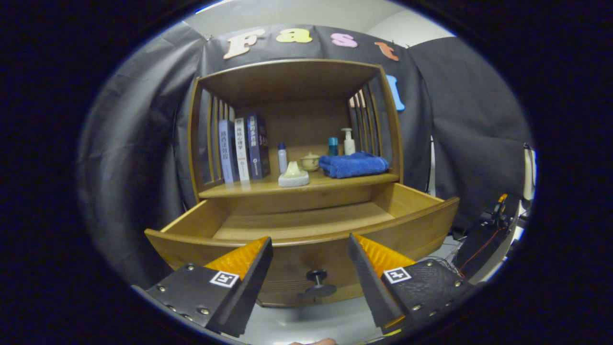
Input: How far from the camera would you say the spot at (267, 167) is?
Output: approximately 0.625 metres
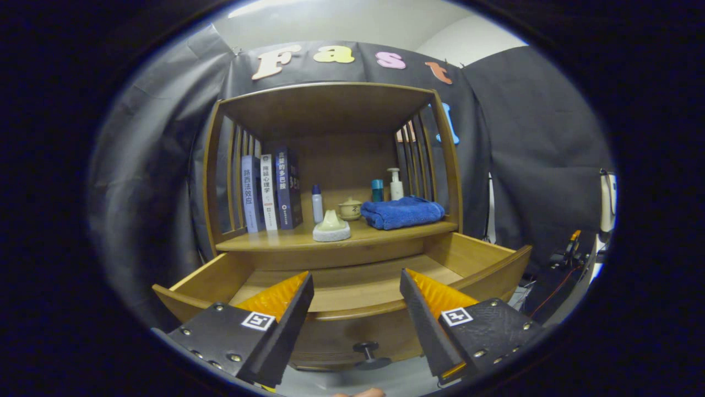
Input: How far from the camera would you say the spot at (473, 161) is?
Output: approximately 0.832 metres
